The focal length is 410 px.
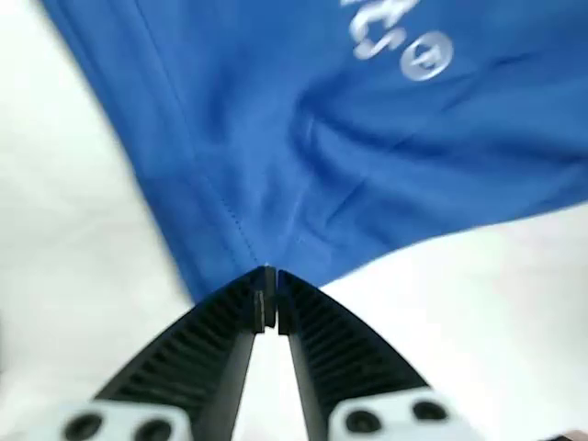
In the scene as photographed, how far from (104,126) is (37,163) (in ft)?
0.092

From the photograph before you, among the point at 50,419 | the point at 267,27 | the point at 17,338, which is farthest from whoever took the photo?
the point at 17,338

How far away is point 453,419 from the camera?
0.073 meters

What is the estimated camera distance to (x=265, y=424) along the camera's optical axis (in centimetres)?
19.8

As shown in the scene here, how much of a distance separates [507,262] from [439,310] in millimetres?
33

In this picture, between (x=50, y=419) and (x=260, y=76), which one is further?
(x=260, y=76)

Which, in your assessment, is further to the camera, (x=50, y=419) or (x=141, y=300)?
(x=141, y=300)

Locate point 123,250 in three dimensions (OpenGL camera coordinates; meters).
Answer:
(-0.065, -0.011, -0.158)

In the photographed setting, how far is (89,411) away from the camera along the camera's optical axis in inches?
2.89

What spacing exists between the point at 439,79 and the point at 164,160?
0.097 m

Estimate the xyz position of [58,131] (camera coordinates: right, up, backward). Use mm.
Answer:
(-79, 30, -140)

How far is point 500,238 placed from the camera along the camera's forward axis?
16.1 centimetres

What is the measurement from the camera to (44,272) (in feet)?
0.527

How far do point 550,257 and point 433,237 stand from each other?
5.0 cm

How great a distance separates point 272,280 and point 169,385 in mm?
47

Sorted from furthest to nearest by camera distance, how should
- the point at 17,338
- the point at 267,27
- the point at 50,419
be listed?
the point at 17,338, the point at 267,27, the point at 50,419

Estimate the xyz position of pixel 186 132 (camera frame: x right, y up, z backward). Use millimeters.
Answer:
(-36, 29, -139)

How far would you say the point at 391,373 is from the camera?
8.6 cm

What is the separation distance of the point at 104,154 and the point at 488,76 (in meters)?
0.133

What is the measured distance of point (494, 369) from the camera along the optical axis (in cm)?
18.9

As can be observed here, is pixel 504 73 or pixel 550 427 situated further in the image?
pixel 550 427

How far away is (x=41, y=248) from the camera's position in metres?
0.156

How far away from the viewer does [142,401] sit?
0.256 ft
